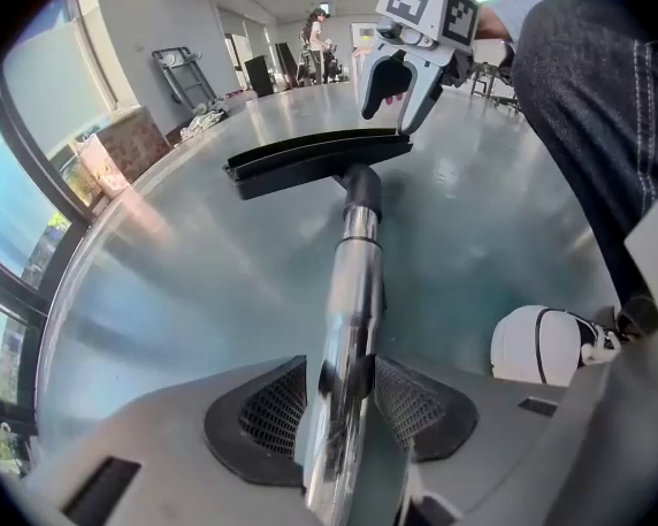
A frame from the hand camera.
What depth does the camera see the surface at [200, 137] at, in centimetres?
Roughly 85.8 cm.
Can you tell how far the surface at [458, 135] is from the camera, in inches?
13.0 in, roughly.
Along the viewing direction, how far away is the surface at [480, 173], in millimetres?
The surface at [480, 173] sits about 237 mm away.
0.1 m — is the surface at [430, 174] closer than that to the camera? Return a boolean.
false
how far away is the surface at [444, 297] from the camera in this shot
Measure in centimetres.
Looks like 14.4 cm.
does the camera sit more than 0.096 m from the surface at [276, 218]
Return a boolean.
true
